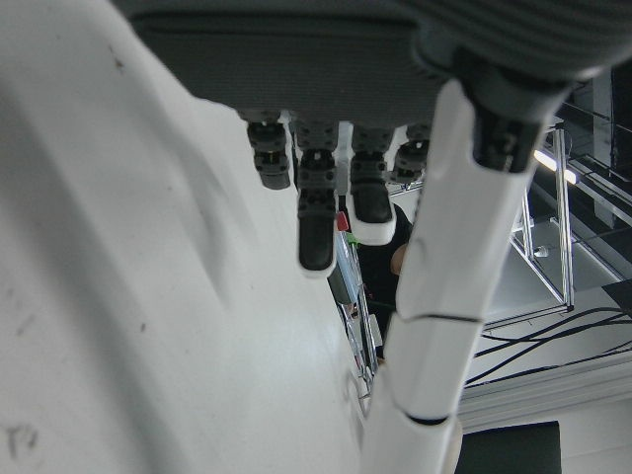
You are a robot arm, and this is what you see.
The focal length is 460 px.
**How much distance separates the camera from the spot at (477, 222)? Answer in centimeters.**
10.6 centimeters

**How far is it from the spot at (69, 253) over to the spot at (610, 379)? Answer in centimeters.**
72.7 centimeters

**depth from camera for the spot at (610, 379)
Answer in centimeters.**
63.6 centimeters

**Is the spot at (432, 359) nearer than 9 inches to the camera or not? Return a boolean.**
true

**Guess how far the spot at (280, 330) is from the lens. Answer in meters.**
0.309 meters

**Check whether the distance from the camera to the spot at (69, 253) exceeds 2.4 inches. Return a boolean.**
true

